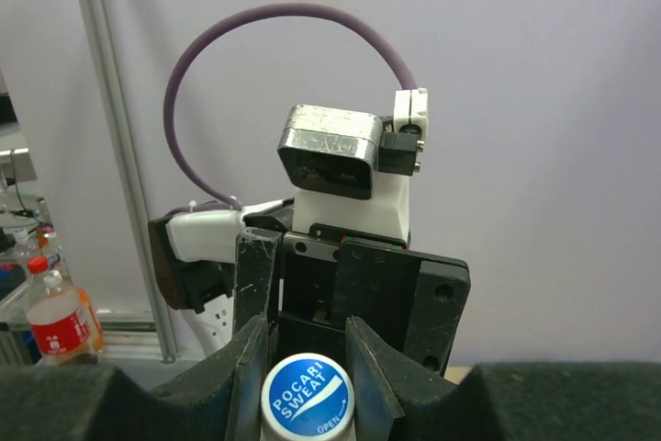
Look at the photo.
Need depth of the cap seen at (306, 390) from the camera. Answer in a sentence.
The distance between the camera and the cap seen at (306, 390) comes out to 10.4 centimetres.
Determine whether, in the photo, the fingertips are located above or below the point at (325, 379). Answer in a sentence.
In the photo, the fingertips are above the point at (325, 379).
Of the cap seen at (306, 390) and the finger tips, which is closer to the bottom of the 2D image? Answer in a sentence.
The cap seen at (306, 390) is nearer the bottom of the 2D image than the finger tips.
